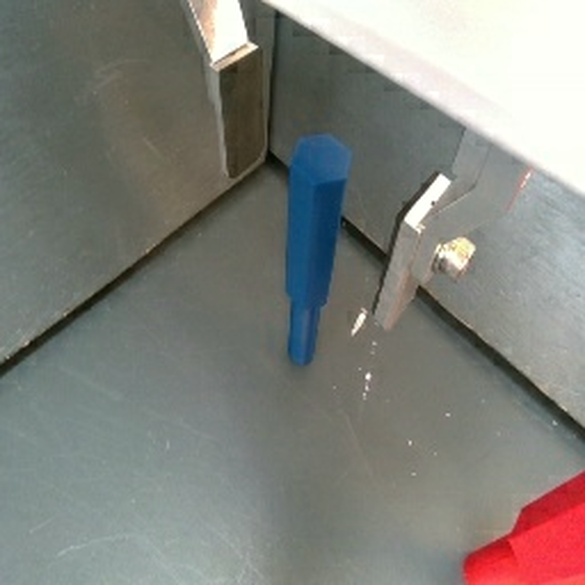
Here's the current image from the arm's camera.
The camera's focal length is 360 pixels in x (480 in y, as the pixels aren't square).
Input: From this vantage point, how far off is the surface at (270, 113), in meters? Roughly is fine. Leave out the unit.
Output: 0.28
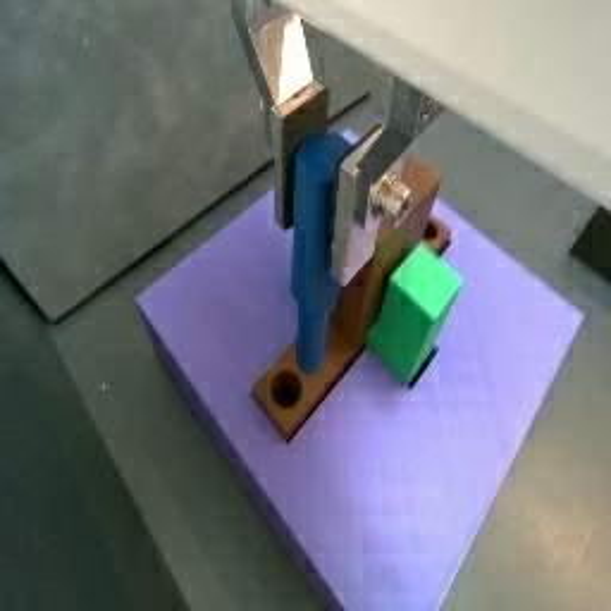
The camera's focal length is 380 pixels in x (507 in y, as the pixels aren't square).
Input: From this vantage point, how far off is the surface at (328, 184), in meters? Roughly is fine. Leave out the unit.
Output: 0.13
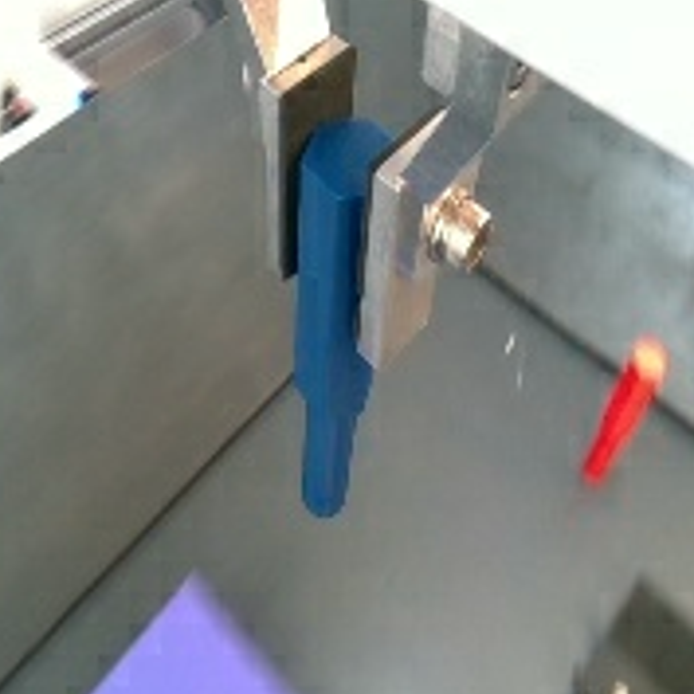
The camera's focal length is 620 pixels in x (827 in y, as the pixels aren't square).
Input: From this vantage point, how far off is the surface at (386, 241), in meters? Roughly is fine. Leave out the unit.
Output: 0.12
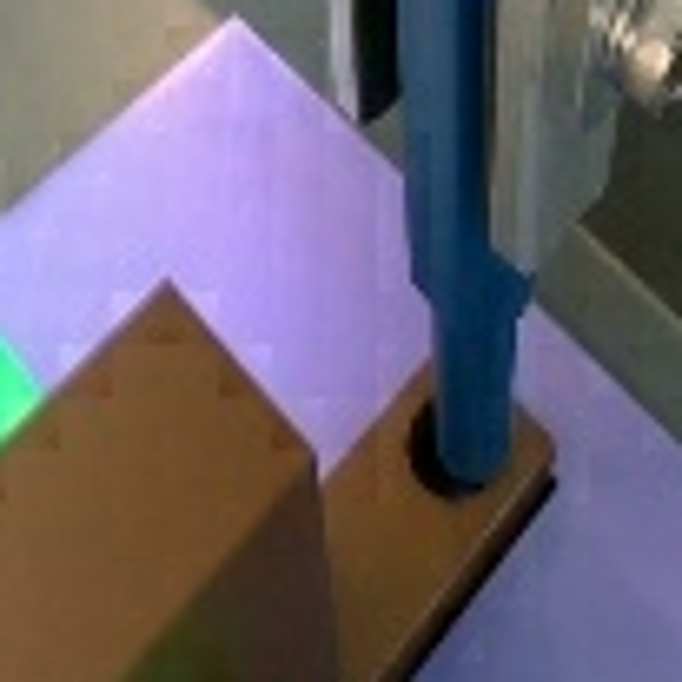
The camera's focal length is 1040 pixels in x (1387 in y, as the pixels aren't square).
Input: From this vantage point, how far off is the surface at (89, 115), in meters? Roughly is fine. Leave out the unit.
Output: 0.34
